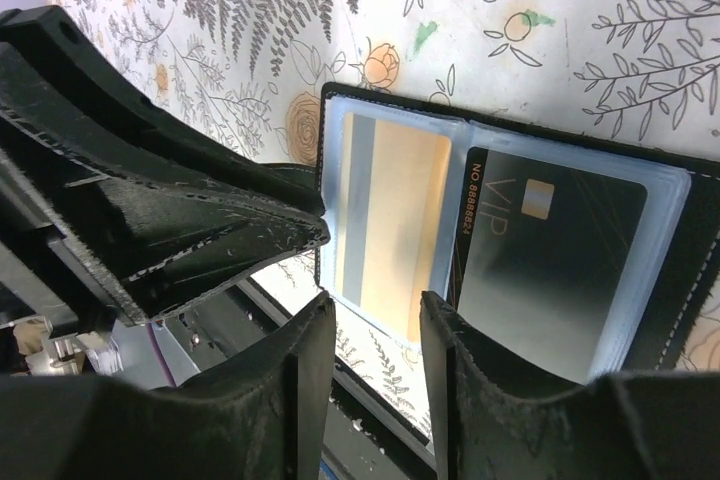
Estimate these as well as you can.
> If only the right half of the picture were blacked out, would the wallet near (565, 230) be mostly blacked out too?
Yes.
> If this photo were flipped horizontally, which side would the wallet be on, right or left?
Left.
